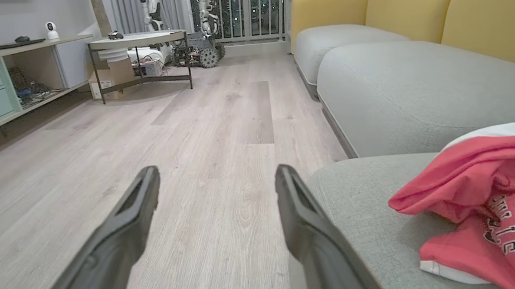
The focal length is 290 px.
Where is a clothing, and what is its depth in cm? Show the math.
Pixel: (505, 182)
Opposite edges: (490, 127), (490, 282)
Size in the image = 282 - 127 = 155 px
Real size ≈ 14.4 cm
Depth = focal length · real size / size in the image = 290 · 14.4 / 155 = 26.9 cm
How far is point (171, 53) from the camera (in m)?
3.610
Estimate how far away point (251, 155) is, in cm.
128.0
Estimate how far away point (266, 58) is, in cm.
332.5
